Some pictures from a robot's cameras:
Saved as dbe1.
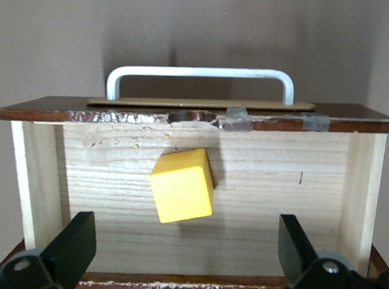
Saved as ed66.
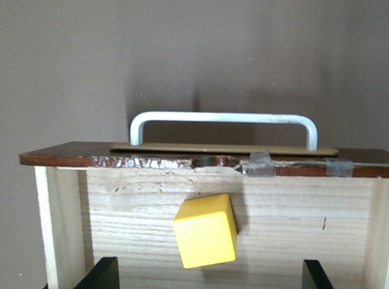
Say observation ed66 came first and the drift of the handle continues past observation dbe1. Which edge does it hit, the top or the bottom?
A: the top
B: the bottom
A: the top
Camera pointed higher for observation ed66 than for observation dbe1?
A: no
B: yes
B: yes
